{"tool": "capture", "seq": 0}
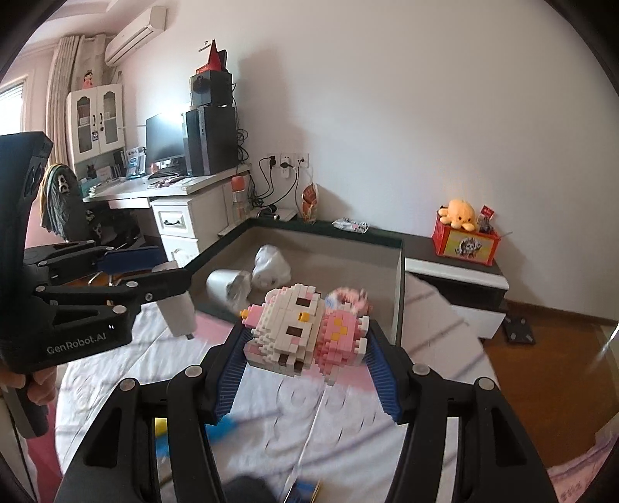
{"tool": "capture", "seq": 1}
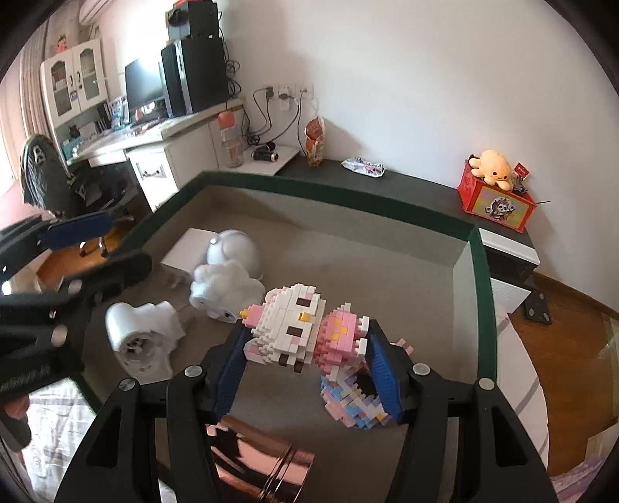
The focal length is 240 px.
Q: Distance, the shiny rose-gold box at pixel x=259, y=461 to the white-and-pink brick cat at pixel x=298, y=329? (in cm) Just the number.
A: 6.5
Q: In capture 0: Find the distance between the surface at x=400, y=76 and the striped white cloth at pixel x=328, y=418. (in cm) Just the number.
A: 131.5
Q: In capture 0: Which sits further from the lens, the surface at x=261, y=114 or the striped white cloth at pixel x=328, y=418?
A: surface at x=261, y=114
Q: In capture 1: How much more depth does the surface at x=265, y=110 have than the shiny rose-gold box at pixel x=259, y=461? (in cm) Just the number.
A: 90.3
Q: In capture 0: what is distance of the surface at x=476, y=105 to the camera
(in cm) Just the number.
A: 74.3
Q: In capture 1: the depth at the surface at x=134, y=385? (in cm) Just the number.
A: 5.9
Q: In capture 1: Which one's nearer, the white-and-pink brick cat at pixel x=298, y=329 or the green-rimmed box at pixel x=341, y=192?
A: white-and-pink brick cat
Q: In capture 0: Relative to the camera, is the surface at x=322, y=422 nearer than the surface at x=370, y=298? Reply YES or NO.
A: YES
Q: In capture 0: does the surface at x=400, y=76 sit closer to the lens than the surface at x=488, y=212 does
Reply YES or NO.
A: YES
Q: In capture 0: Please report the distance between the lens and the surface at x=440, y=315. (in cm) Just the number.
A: 28.1
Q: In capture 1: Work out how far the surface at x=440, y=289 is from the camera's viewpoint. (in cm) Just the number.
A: 18.4
